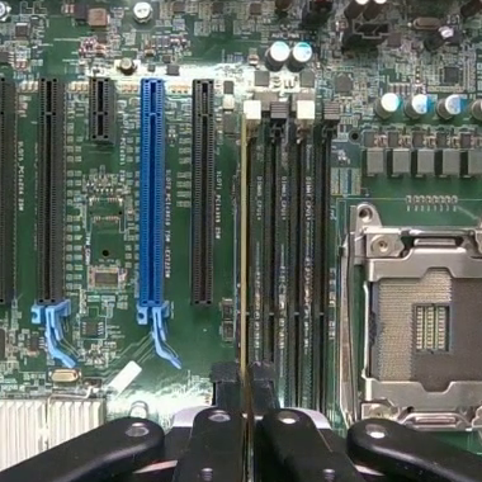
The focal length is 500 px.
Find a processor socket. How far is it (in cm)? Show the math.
Pixel: (439, 284)
Edges: (432, 227), (435, 429)
Apparent span = sqrt((435 - 432)**2 + (429 - 227)**2) = 202 px
Physical span ~ 8.3 cm
Depth = focal length * physical span / apparent span = 500 * 8.3 / 202 = 20.5 cm
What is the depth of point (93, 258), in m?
0.205
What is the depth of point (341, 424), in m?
0.206
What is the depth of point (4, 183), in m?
0.200
